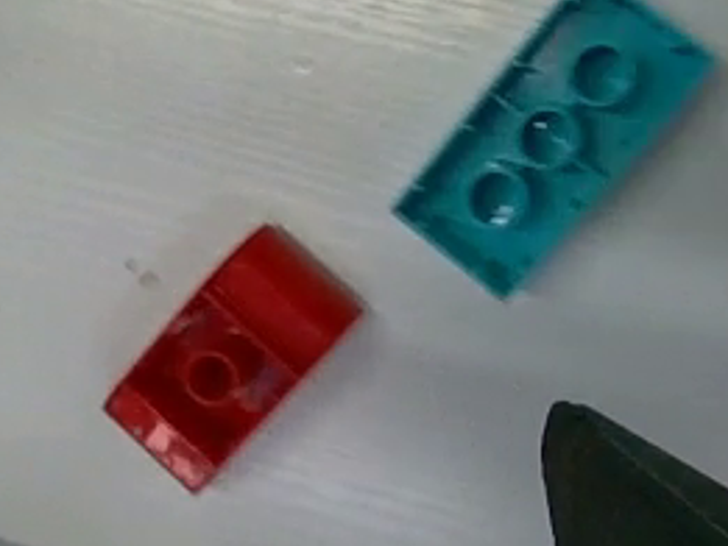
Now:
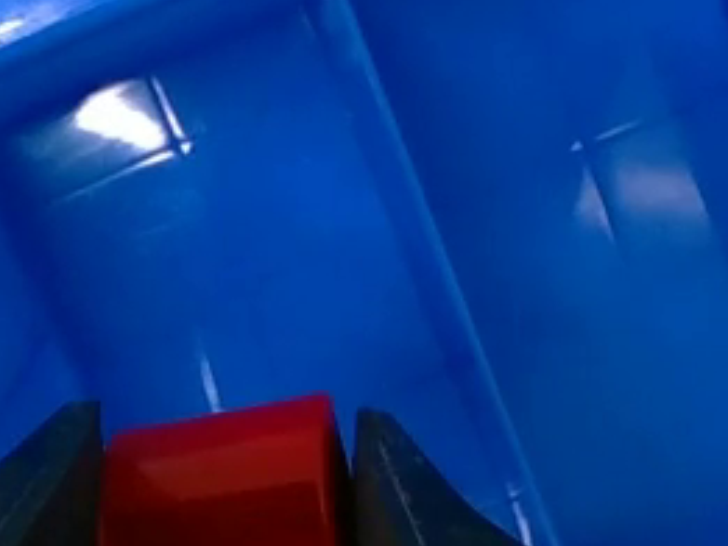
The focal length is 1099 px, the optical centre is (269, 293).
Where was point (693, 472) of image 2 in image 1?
out of view
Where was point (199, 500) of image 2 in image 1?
moved
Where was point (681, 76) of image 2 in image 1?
out of view
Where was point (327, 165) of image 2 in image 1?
out of view
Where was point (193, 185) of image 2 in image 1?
out of view
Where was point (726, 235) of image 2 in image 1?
out of view
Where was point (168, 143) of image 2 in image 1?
out of view
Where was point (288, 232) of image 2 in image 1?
out of view
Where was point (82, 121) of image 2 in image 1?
out of view
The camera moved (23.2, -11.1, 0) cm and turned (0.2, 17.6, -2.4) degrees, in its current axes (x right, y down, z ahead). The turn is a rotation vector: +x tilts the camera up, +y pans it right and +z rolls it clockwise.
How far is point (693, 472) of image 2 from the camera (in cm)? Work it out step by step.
In image 1: out of view, so can't triangulate
Estimated depth ≈ 24.9 cm
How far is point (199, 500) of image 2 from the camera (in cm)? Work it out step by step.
In image 1: it moved, so can't triangulate
Estimated depth ≈ 13.5 cm
